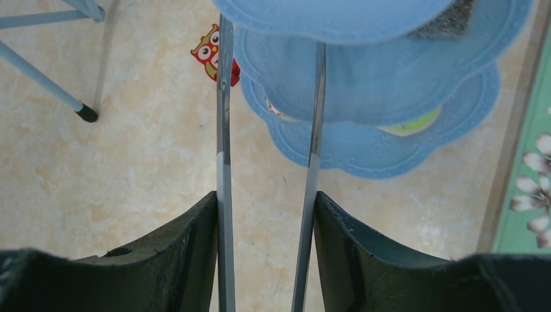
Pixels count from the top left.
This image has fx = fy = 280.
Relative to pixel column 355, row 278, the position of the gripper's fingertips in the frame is higher.
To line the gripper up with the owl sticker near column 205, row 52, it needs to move 0.082 m to the left.
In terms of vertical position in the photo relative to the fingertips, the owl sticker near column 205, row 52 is further up.
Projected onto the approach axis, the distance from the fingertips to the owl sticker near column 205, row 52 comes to 0.242 m.
